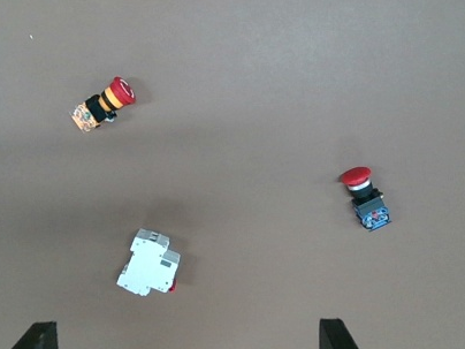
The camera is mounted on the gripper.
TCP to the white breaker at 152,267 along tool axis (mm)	407
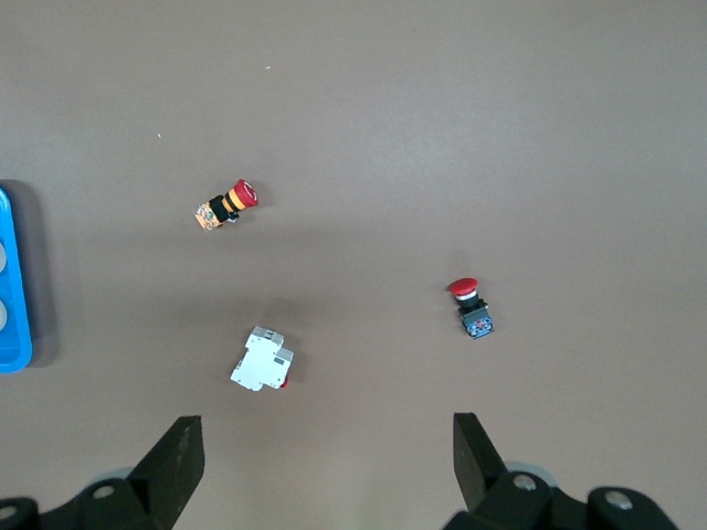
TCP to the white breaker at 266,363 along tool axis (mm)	405
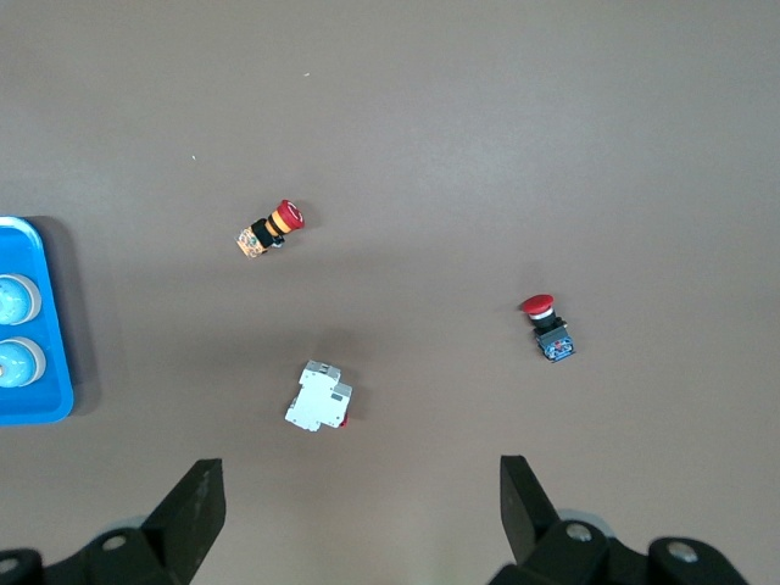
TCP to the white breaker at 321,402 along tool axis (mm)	407
